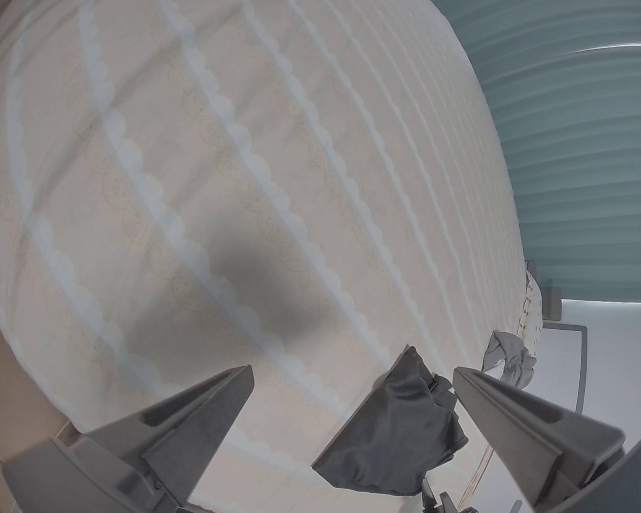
(1) Checking: how far is pixel (243,321) from my camera right now?
Solution: In this image, the depth of pixel (243,321) is roughly 15 cm.
(2) What is the depth value of pixel (520,217)?
Solution: Pixel (520,217) has a depth from the camera of 111 cm.
(3) How far from the camera would you say pixel (434,115) is?
Solution: Pixel (434,115) sits 34 cm from the camera.
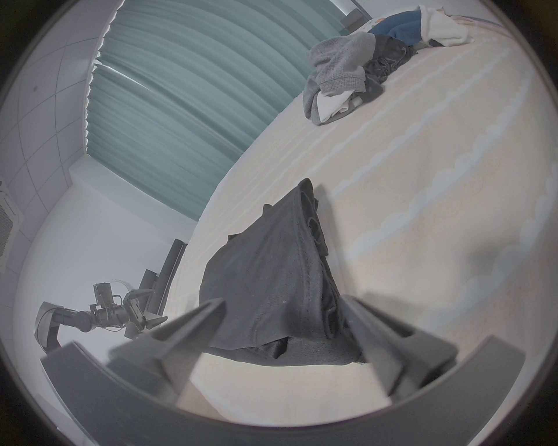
(4) Checking: how far is pixel (294,196) from my camera right now?
Solution: In this image, the depth of pixel (294,196) is roughly 17 cm.
(5) What is the depth value of pixel (327,261)?
Solution: Pixel (327,261) has a depth from the camera of 14 cm.
(6) How far from the camera would you say pixel (148,239) is?
Solution: Pixel (148,239) sits 206 cm from the camera.
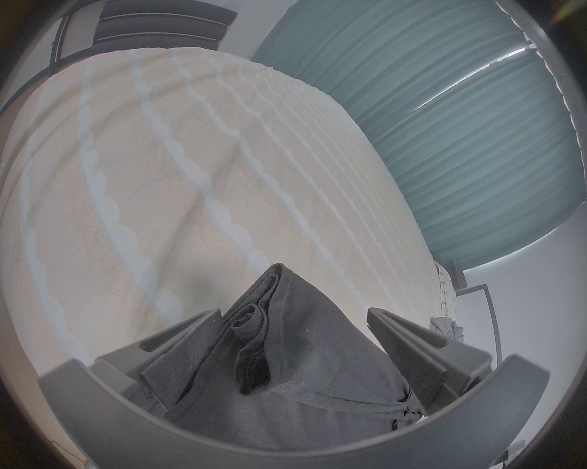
(7) Checking: how far is pixel (307,153) from my camera right now?
Solution: In this image, the depth of pixel (307,153) is roughly 27 cm.
(8) What is the depth value of pixel (207,348)?
Solution: Pixel (207,348) has a depth from the camera of 7 cm.
(9) How far from the camera would you say pixel (191,224) is?
Solution: Pixel (191,224) sits 11 cm from the camera.
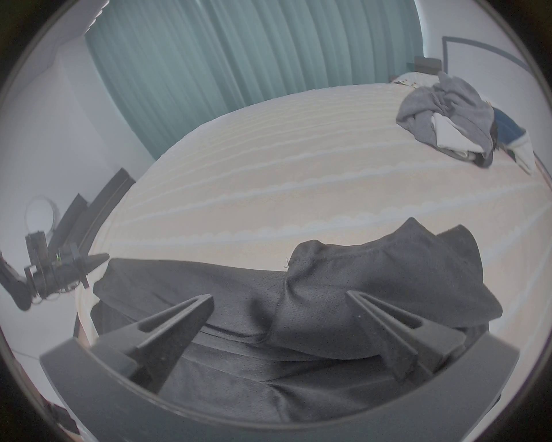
(10) Checking: how far is pixel (377,249) from my camera right now?
Solution: In this image, the depth of pixel (377,249) is roughly 11 cm.
(11) What is the depth value of pixel (244,185)?
Solution: Pixel (244,185) has a depth from the camera of 25 cm.
(12) How far from the camera would you say pixel (206,181) is?
Solution: Pixel (206,181) sits 30 cm from the camera.
